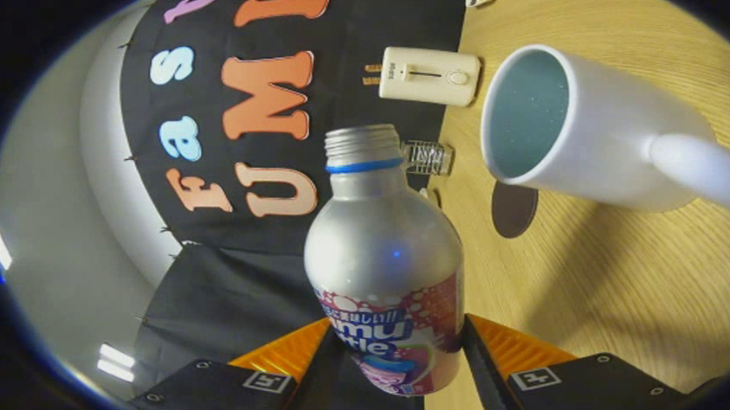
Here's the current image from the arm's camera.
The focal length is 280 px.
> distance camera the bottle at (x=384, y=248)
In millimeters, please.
It's roughly 94 millimeters from the lens.
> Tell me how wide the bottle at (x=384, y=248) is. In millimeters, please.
That'd be about 60 millimeters.
